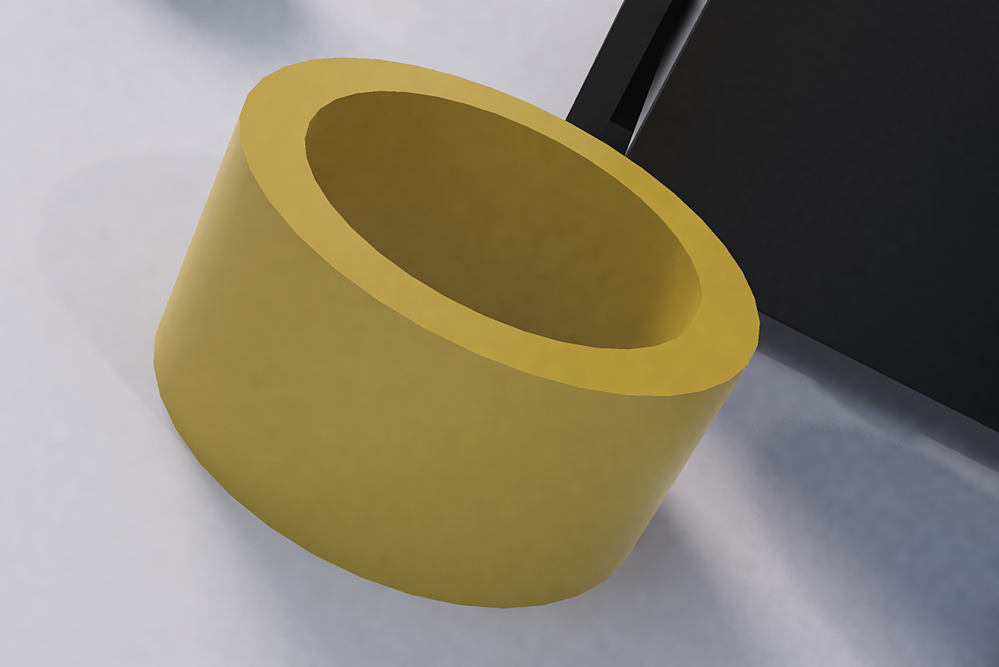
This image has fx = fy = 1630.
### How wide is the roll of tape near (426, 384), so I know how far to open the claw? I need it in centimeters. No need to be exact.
9 cm

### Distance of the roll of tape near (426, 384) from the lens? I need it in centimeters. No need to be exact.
25 cm

